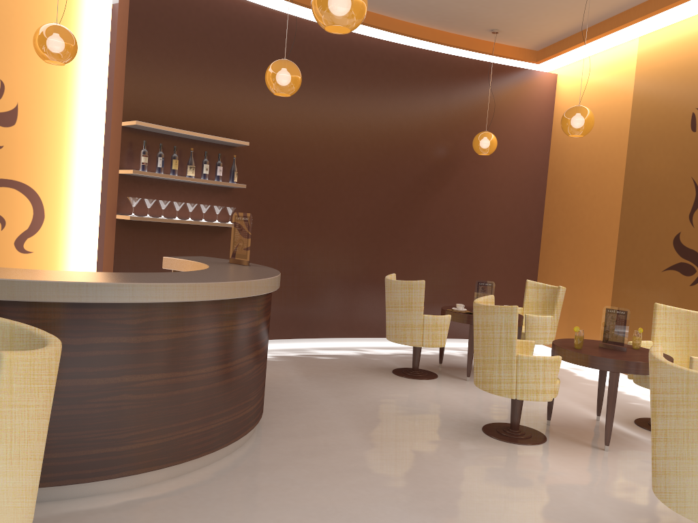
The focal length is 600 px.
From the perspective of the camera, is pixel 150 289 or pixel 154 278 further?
pixel 154 278

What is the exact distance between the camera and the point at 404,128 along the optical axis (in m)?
7.63

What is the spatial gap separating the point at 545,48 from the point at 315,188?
3548 millimetres

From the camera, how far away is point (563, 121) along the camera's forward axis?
5.66 meters

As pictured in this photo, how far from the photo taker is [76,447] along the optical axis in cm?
297

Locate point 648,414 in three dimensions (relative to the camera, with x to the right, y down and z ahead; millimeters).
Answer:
(2717, 1388, 5481)

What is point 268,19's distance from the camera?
6636 mm

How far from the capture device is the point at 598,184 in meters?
7.31

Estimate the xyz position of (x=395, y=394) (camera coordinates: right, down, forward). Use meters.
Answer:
(0.41, 1.20, 5.45)

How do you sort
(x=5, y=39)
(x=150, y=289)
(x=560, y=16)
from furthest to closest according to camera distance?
(x=560, y=16), (x=5, y=39), (x=150, y=289)

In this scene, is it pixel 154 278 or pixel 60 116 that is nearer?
pixel 154 278

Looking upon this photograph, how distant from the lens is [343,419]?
4.61 m

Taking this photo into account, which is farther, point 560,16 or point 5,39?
point 560,16

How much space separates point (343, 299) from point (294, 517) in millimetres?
4526

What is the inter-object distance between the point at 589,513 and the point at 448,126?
5.51 metres

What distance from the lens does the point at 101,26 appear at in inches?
244

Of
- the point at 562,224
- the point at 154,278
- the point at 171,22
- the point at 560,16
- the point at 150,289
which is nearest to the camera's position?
the point at 150,289

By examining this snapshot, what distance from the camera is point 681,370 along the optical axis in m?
2.55

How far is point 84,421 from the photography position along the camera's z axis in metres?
2.98

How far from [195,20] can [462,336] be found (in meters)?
5.06

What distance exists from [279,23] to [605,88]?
13.0ft

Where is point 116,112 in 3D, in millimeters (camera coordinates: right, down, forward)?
(-2191, -1406, 5707)

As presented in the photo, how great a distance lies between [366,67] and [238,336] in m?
4.72
